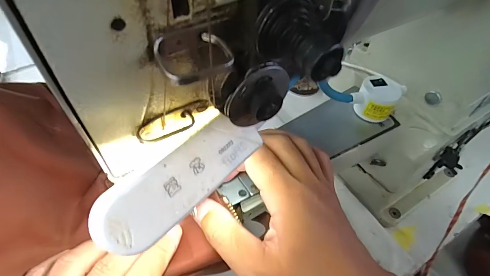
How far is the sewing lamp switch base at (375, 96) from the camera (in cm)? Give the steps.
Edges: (388, 77), (362, 119)
Real size ≈ 4.8 cm
Apparent size = √((388 − 362)² + (119 − 77)²) = 49 px
Focal length ≈ 310 px
Depth = focal length × real size / apparent size = 310 × 4.8 / 49 = 30.4 cm
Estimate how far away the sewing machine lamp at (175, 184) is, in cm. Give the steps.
Edges: (110, 252), (261, 122)
Real size ≈ 8.0 cm
Apparent size = √((261 − 110)² + (252 − 122)²) = 199 px
Depth = focal length × real size / apparent size = 310 × 8.0 / 199 = 12.5 cm
